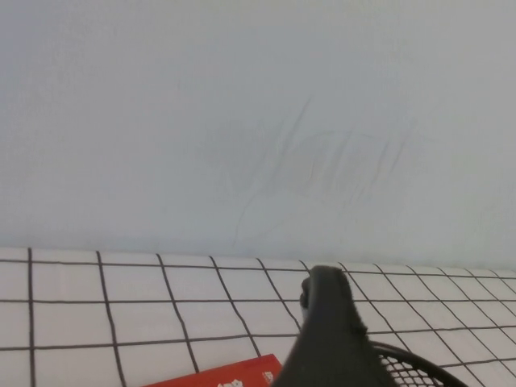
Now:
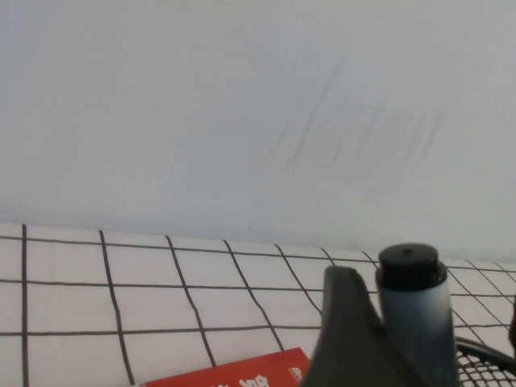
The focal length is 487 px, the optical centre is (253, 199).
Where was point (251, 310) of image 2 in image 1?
[233, 321]
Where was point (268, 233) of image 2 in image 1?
[250, 248]
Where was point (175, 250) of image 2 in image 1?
[165, 267]
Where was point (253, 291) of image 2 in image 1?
[235, 303]
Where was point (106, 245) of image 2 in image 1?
[103, 265]
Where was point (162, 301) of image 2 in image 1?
[152, 315]
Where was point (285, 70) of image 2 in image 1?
[259, 106]
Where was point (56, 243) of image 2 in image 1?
[58, 264]
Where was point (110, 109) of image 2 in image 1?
[103, 145]
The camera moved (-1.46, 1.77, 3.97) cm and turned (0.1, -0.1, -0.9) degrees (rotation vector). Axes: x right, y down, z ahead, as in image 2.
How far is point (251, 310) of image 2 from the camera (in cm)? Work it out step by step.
Same point in image 1: (233, 321)
Lens distortion: small
Corrected for the turn = (233, 321) rotated by (-0.1, 0.1, 0.9) degrees = (232, 322)
Shift in x = 232 − 251 = -19 px
Pixels from centre = 232 − 253 = -21 px
Depth = (focal length × move right − pixels from centre × move ahead) ÷ shift = (487 × (-1.46) − (-21) × 3.97) ÷ (-19) = (-711.02 − (-83.37)) ÷ (-19) = -627.65 ÷ (-19) = 33.0 cm
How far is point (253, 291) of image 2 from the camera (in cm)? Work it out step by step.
Same point in image 1: (235, 303)
Lens distortion: small
Corrected for the turn = (235, 303) rotated by (-0.1, 0.1, 0.9) degrees = (234, 304)
Shift in x = 234 − 253 = -19 px
Pixels from centre = 234 − 253 = -19 px
Depth = (focal length × move right − pixels from centre × move ahead) ÷ shift = (487 × (-1.46) − (-19) × 3.97) ÷ (-19) = (-711.02 − (-75.43)) ÷ (-19) = -635.59 ÷ (-19) = 33.5 cm
